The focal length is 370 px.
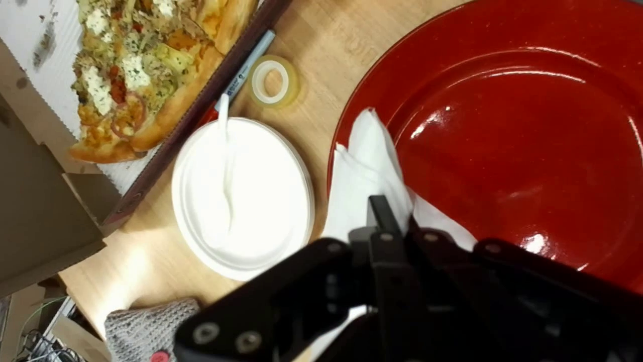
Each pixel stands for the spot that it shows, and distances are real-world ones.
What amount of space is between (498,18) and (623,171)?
127 mm

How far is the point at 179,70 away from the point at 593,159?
345 millimetres

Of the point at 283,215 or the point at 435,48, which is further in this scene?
the point at 283,215

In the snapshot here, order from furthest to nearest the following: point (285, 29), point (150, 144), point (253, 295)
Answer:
point (150, 144) → point (285, 29) → point (253, 295)

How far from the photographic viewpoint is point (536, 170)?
0.855 feet

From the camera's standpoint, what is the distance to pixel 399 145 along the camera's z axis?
0.294m

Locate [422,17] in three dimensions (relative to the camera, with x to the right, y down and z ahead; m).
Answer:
(0.075, -0.122, 0.275)

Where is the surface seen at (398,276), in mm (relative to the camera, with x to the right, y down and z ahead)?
(20, 25, 97)

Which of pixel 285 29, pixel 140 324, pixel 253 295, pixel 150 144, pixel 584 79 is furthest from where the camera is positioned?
pixel 140 324

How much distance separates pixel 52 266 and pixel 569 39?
0.459 meters

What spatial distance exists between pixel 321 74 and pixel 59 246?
0.309m

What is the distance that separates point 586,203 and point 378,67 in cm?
17.1

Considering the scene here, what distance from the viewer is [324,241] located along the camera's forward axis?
0.393 ft

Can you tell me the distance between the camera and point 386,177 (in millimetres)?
168

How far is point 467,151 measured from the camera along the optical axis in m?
0.276

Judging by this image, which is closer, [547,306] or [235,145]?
[547,306]

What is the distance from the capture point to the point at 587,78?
23.4 cm

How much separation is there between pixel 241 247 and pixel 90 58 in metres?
0.256

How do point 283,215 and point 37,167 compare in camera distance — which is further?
point 37,167

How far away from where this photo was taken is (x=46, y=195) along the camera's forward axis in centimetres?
40.4

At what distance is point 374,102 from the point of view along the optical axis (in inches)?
11.06

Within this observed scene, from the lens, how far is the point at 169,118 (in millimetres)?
346

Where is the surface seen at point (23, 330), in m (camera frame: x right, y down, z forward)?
(-1.573, 0.787, 1.946)
